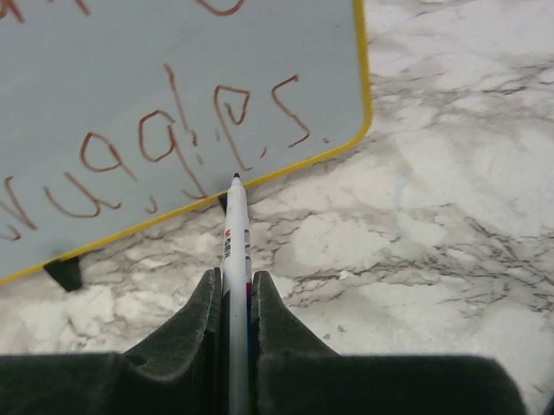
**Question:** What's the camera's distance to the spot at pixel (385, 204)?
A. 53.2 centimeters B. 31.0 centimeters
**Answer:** B

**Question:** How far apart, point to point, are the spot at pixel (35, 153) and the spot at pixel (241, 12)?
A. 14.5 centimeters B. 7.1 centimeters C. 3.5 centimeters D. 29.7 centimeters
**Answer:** A

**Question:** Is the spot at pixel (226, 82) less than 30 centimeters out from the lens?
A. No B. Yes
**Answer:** B

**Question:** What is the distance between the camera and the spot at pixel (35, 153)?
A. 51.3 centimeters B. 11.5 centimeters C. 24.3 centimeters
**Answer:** C

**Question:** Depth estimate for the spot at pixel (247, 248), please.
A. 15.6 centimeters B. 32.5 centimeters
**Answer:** A

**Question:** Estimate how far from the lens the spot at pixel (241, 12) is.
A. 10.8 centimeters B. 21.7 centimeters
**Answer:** B

